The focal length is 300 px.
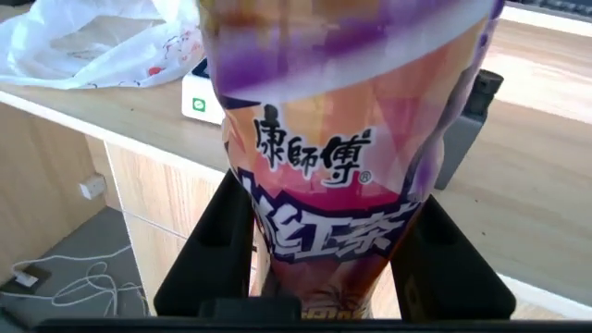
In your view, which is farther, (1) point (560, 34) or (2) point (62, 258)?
(2) point (62, 258)

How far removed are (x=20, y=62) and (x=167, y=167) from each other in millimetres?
291

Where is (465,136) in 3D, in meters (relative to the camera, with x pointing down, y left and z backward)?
(-0.031, -0.172, -0.304)

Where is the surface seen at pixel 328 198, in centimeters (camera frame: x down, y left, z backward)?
(0.7, -0.8, -7.1)

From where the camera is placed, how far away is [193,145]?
1.192ft

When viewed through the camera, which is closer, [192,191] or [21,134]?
[192,191]

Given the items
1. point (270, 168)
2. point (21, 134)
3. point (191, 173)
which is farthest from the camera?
point (21, 134)

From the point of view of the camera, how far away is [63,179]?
114.2cm

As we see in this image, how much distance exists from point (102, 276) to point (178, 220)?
1.04 meters

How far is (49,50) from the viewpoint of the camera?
477 millimetres

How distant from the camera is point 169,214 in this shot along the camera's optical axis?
404 mm

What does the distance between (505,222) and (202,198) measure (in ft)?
1.13

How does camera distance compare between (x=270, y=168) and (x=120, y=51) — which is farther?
(x=120, y=51)

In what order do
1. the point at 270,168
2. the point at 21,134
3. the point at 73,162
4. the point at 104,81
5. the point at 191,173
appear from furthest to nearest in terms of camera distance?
1. the point at 73,162
2. the point at 21,134
3. the point at 104,81
4. the point at 191,173
5. the point at 270,168

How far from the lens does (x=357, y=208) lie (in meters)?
0.07

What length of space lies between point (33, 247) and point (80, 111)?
1.11 m

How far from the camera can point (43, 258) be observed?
121.0cm

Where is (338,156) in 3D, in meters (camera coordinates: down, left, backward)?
(-0.002, -0.009, -0.065)

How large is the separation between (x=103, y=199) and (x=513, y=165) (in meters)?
1.49

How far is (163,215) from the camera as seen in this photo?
1.347 feet

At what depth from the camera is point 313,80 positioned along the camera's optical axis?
57 mm

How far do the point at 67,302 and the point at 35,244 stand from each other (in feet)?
0.84

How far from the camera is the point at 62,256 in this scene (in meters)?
1.22
